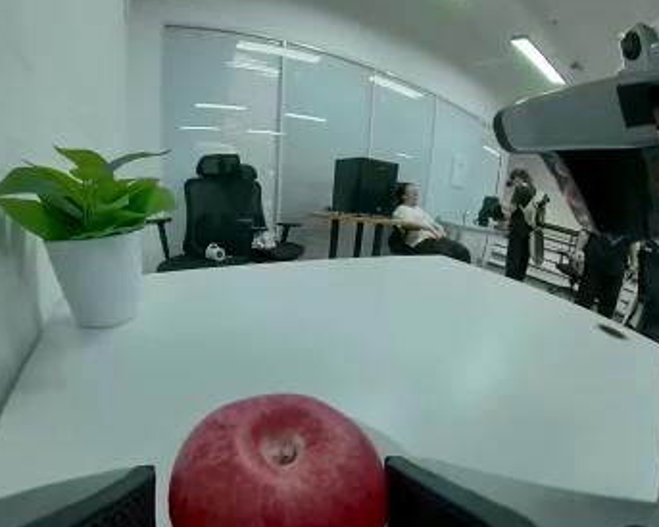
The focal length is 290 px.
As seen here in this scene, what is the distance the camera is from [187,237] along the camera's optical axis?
203.1cm

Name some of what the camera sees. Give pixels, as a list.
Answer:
- apple (277, 497)

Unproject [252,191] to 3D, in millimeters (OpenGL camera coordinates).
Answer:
(-579, 574, -2220)

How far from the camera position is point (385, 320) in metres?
0.355

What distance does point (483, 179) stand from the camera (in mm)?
4932

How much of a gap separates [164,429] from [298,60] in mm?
3416

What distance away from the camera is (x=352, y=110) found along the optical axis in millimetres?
3235

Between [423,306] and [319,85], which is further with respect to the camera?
[319,85]

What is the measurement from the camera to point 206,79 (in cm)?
232.7

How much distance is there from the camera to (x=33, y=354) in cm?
17.4

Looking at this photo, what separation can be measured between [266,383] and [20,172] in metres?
0.272

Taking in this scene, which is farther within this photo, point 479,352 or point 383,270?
point 383,270

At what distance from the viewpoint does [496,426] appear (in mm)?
182

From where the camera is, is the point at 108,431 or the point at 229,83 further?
the point at 229,83

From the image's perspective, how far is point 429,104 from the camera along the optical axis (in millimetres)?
3861

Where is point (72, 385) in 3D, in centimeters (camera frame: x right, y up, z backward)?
(-19.3, -8.5, -15.1)

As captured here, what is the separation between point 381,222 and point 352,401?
2.343 metres

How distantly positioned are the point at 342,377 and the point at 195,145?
276.5 cm
